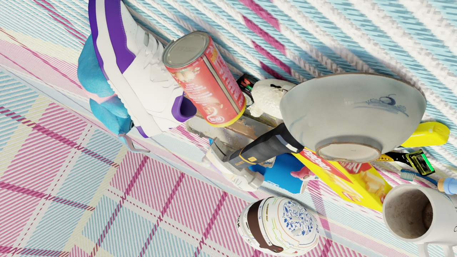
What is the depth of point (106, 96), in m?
0.532
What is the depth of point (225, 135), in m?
0.629
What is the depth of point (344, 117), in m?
0.329
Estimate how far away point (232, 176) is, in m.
1.042
